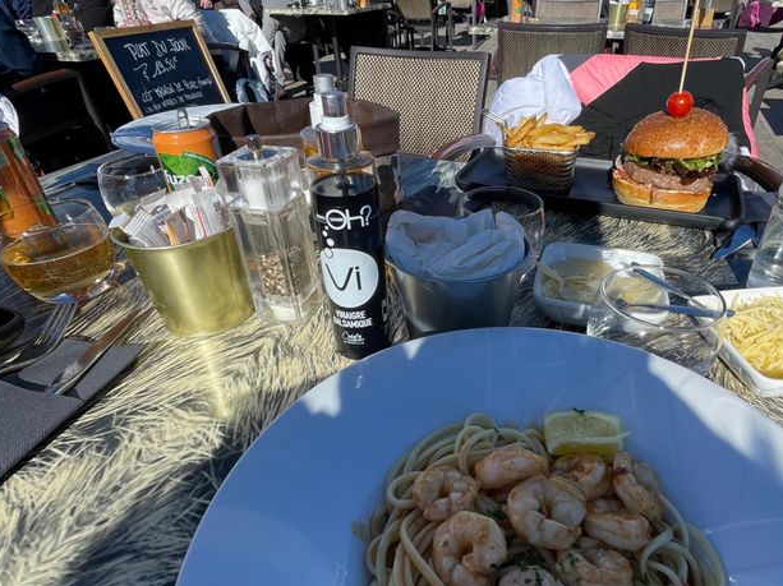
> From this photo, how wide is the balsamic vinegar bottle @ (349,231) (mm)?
46 mm
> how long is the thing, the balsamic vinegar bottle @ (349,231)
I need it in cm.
20 cm
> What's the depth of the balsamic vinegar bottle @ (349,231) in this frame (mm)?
464 mm
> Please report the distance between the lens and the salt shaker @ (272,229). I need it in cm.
53 cm
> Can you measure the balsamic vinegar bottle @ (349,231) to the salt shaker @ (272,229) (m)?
0.10 m
